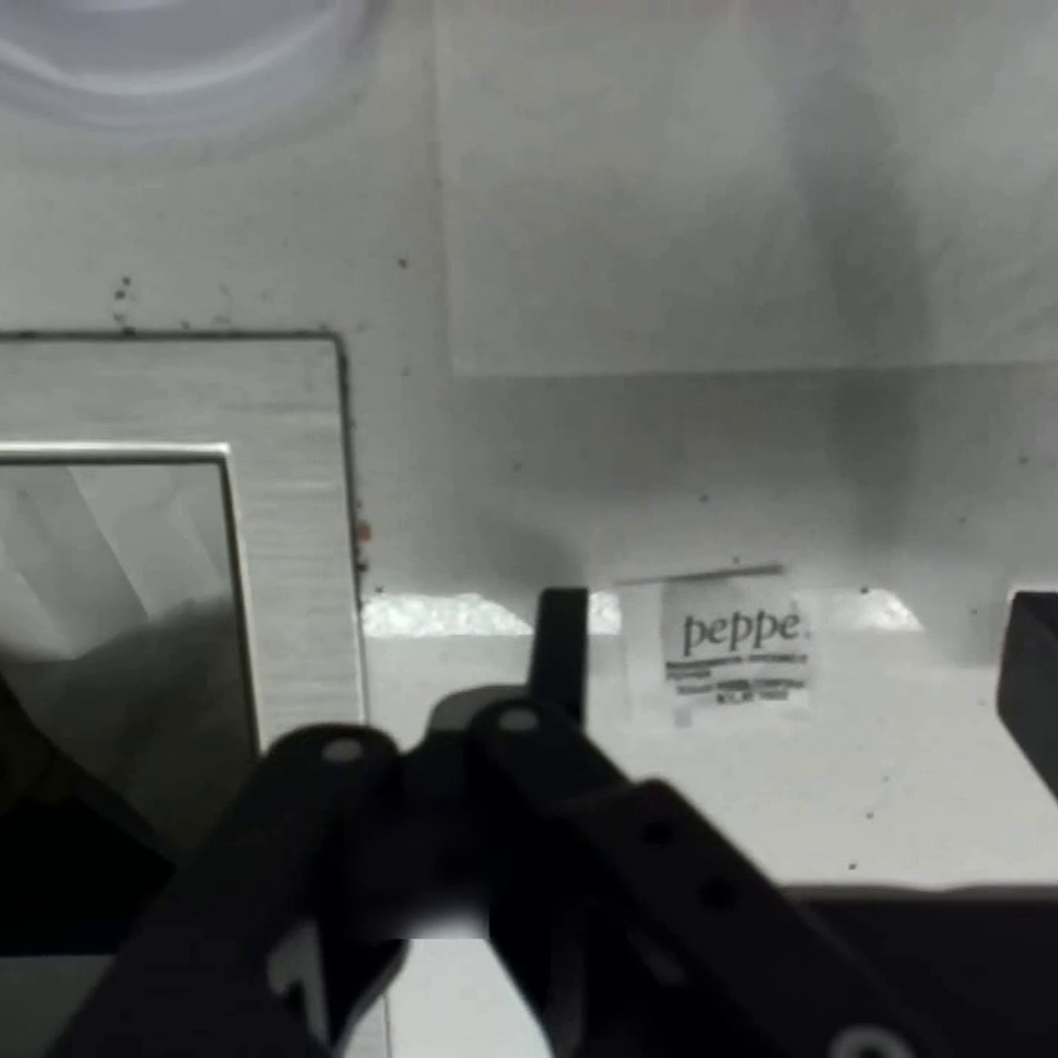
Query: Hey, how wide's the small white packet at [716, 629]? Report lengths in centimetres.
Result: 3.0 centimetres
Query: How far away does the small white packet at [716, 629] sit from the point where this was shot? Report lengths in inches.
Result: 6.8 inches
